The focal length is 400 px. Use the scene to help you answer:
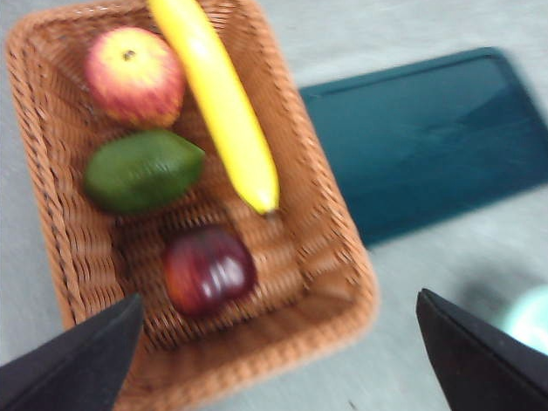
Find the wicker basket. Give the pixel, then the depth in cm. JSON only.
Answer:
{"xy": [345, 250], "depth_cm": 28.3}

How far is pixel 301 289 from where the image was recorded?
31.8cm

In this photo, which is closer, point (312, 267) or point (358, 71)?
point (312, 267)

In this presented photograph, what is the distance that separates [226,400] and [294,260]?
0.115 m

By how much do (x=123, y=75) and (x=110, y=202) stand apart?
89mm

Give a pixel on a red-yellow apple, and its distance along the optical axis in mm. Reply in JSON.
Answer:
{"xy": [133, 75], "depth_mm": 281}

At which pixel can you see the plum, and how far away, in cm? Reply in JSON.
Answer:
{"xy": [207, 269], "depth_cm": 25.6}

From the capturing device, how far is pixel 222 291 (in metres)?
0.256

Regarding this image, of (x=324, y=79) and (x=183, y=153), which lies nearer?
(x=183, y=153)

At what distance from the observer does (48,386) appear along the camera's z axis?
0.082m

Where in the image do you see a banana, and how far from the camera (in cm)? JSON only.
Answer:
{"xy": [220, 94], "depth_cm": 31.2}

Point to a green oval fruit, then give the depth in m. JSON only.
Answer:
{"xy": [142, 170], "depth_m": 0.276}

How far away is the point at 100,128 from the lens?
1.088 ft

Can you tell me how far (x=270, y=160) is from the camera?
0.310 m

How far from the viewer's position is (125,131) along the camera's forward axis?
0.335m

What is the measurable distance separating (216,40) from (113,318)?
0.268 m

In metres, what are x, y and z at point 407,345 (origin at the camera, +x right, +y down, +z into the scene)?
(0.110, 0.116, 0.327)

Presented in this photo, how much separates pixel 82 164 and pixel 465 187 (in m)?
0.336

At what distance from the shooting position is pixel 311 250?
1.014ft

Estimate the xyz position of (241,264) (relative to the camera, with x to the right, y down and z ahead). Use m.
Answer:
(-0.022, 0.040, 0.265)

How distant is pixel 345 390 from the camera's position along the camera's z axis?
30.9 centimetres
